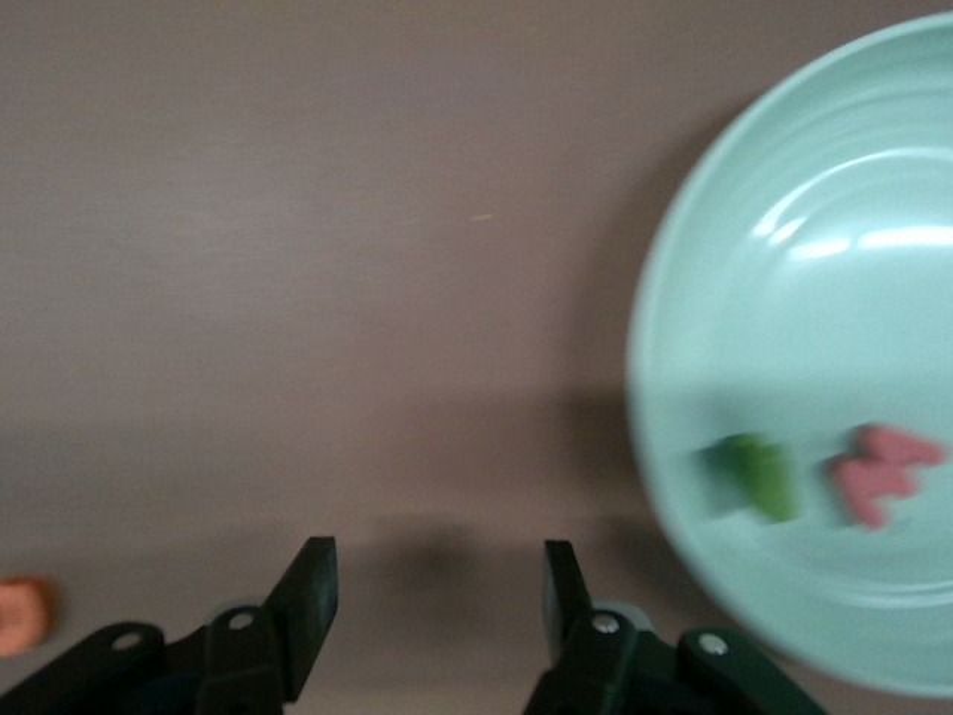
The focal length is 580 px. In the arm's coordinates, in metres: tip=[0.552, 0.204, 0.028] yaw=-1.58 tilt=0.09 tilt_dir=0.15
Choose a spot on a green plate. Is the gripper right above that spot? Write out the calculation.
Green plate: pixel (792, 316)
Where the gripper would land: (449, 532)
Gap right in the picture ≈ 0.113 m
Gap up in the picture ≈ 0.071 m
Picture right, in the arm's axes = (cos(yaw), sin(yaw)) = (cos(-1.58), sin(-1.58)) = (-0.009, -1.000)
Picture up, in the arm's axes = (-sin(yaw), cos(yaw)) = (1.000, -0.009)
Move = gap right × picture right + gap up × picture up = 0.113 × (-0.009, -1.000) + 0.071 × (1.000, -0.009) = (0.070, -0.114) m
Goal = tip + move = (0.552, 0.204) + (0.070, -0.114) = (0.622, 0.090) m
Distance to move = √(0.070² + (-0.114)²) = 0.134 m
Lined up (within 0.02 m)? 0.134 ≥ 0.02, so no
